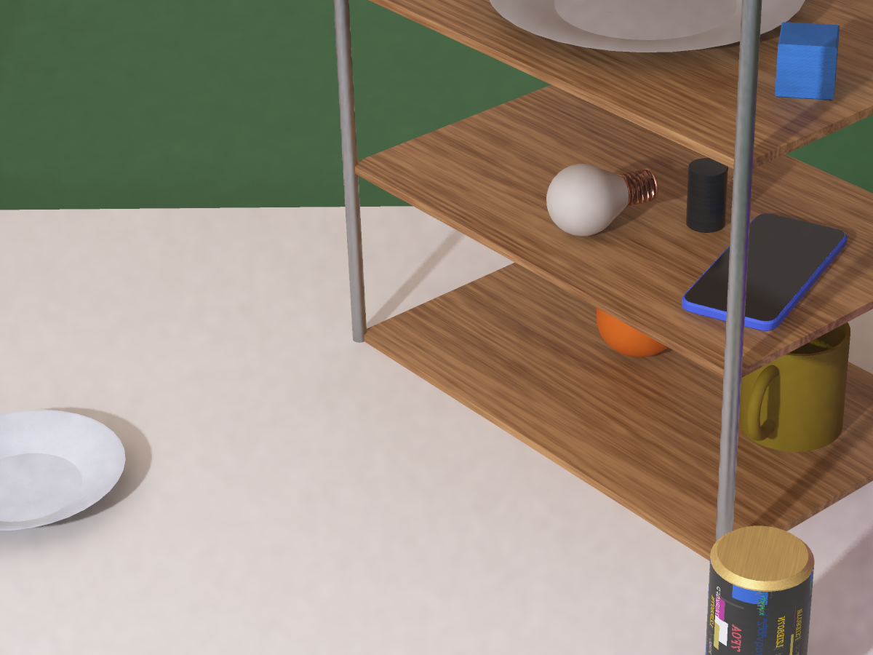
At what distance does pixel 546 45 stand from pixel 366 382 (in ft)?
1.203

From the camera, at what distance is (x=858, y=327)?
183.1 centimetres

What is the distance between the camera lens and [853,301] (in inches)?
60.73

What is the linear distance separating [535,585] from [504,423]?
200mm

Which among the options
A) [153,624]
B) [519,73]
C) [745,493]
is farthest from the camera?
[519,73]

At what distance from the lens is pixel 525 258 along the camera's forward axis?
1.609 meters

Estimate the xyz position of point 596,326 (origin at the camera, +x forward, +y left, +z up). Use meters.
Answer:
(1.831, -0.137, 0.001)

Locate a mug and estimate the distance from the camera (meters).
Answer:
[799,396], 1.637 meters

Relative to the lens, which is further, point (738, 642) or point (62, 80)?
point (62, 80)

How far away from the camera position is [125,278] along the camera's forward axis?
76.31 inches

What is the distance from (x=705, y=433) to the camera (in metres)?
1.689

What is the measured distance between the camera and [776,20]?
60.42 inches

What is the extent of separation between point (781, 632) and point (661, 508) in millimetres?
255

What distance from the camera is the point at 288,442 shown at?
1708mm

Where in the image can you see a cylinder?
(706, 195)

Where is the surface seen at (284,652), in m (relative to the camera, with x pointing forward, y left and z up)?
(1.488, 0.106, -0.225)

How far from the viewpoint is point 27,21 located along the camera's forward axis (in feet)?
15.141

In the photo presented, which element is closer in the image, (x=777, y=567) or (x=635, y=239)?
(x=777, y=567)

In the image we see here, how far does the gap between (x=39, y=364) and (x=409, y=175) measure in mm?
361
